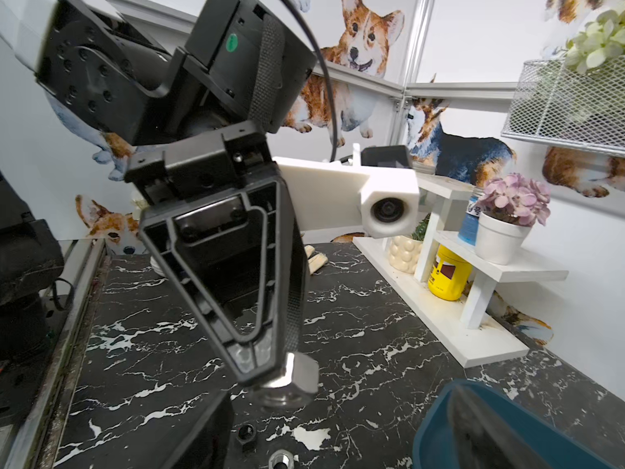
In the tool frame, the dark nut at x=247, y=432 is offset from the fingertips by 10.1 cm to the left, 20.8 cm down and 11.5 cm forward.
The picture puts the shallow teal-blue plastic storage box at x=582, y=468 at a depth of 27.5 cm.
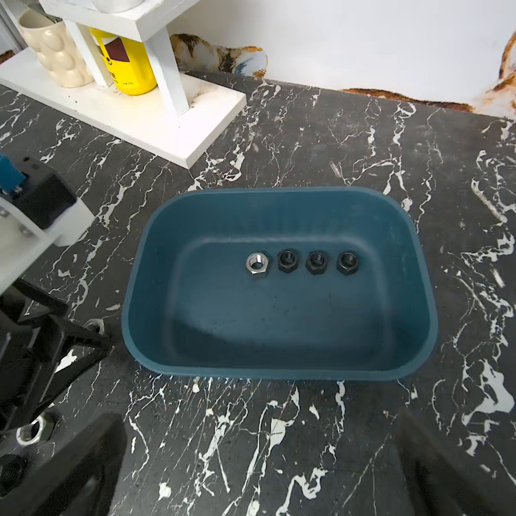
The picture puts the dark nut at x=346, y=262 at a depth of 30.6 cm.
